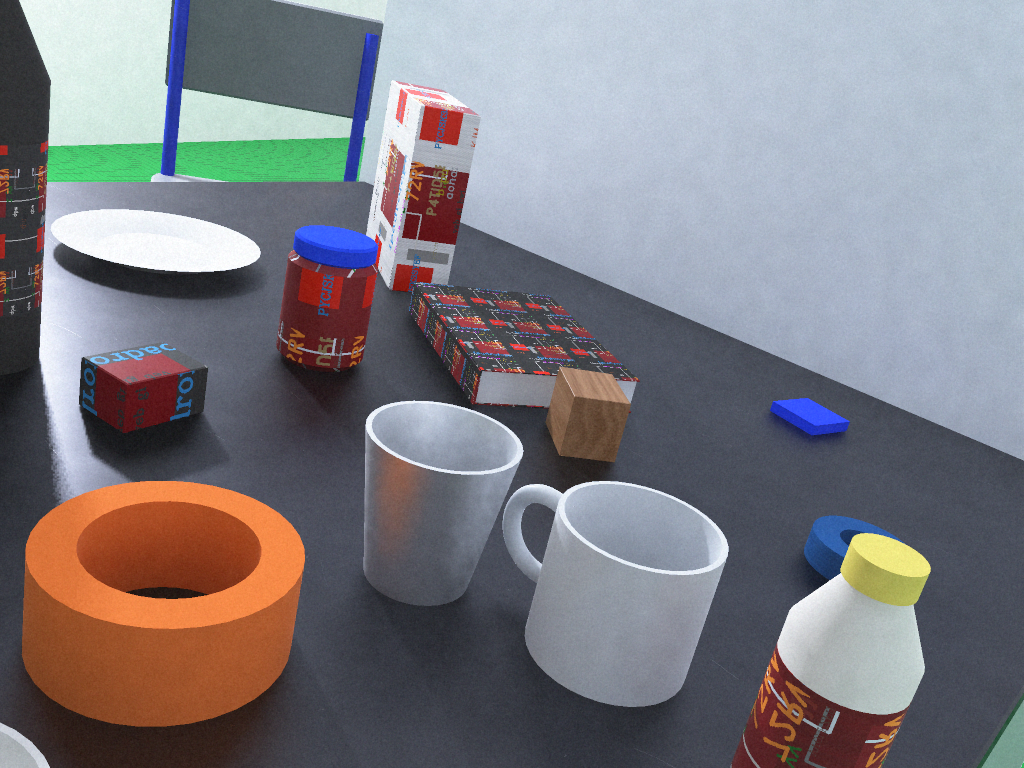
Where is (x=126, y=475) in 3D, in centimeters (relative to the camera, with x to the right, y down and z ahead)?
(-22.0, 5.2, 56.6)

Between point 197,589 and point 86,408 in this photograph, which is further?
point 86,408

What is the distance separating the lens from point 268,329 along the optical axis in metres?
0.820

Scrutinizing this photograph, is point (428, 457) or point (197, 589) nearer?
point (197, 589)

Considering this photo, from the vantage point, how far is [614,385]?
2.411 ft

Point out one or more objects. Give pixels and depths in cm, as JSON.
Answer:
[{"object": "bottle", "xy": [842, 666], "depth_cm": 37.3}, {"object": "box", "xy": [420, 184], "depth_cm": 95.0}]

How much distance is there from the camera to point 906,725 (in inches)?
19.94

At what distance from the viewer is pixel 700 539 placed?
50.6cm

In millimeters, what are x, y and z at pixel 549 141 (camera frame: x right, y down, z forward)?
(46, -295, 1210)

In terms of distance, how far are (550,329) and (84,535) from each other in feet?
1.696

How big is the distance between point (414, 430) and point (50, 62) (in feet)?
12.971

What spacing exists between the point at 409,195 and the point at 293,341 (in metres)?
0.258

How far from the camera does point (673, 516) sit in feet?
1.701

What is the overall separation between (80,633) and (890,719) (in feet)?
1.024

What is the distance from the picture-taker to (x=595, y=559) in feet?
1.482

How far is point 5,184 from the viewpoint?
59.9 cm

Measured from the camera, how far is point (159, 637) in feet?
1.252
